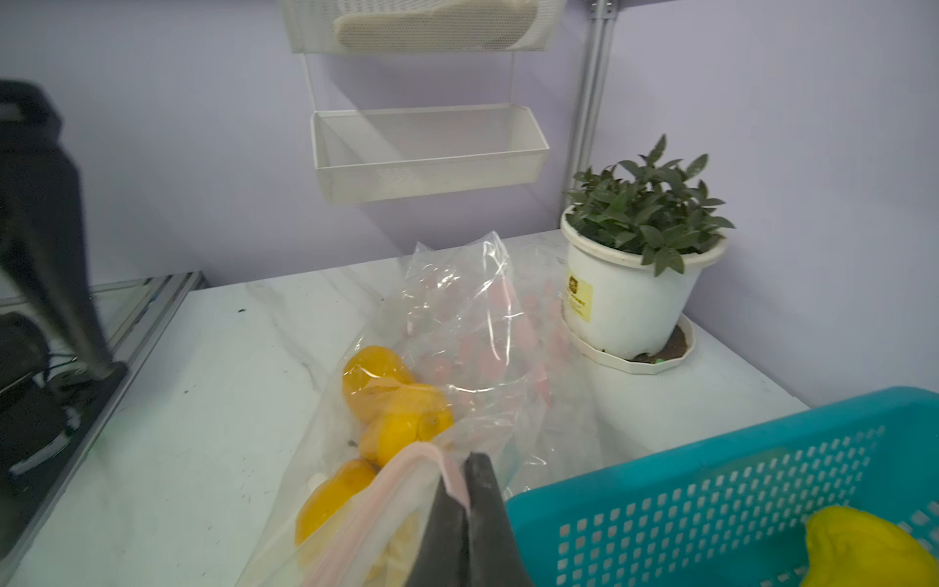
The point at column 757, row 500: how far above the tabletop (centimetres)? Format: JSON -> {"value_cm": 5.6}
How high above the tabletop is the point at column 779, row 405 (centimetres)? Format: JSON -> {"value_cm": 0.0}
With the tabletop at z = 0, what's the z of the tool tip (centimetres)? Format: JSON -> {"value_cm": 20.0}
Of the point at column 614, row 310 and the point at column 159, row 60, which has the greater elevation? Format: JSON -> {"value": "point at column 159, row 60"}
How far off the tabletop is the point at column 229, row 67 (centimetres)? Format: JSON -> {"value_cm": 28.4}
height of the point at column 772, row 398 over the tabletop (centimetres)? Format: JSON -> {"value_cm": 0.0}
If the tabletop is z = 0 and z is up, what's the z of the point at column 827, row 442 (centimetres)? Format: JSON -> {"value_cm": 9.1}
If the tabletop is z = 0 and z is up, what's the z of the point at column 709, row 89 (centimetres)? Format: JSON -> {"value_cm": 25.7}
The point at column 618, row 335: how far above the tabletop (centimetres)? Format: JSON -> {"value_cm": 4.0}
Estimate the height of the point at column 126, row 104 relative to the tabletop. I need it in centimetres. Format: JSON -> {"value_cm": 24.6}
